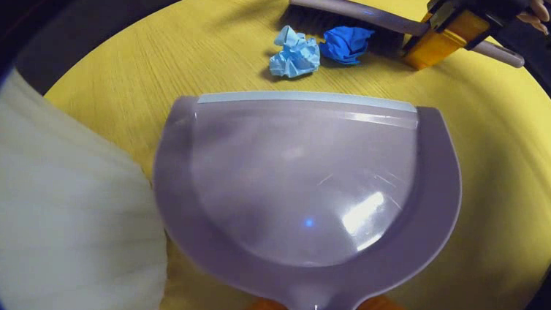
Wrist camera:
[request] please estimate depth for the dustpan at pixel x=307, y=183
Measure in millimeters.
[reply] 159 millimeters
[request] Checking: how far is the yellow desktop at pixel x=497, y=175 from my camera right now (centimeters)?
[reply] 16.7 centimeters
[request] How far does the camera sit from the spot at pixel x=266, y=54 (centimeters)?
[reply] 22.0 centimeters
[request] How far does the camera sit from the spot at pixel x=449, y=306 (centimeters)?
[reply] 12.5 centimeters
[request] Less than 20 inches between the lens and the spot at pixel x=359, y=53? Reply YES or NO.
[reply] YES
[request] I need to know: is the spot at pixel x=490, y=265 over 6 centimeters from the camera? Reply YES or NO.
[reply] YES
